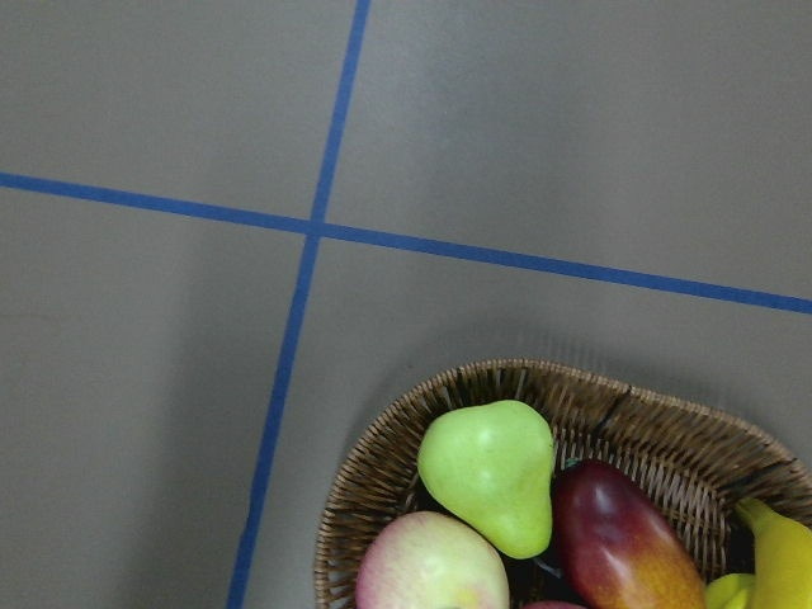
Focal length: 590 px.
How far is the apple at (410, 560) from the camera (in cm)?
31.6
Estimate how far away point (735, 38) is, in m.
0.437
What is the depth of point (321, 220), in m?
0.406
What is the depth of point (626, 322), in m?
0.399
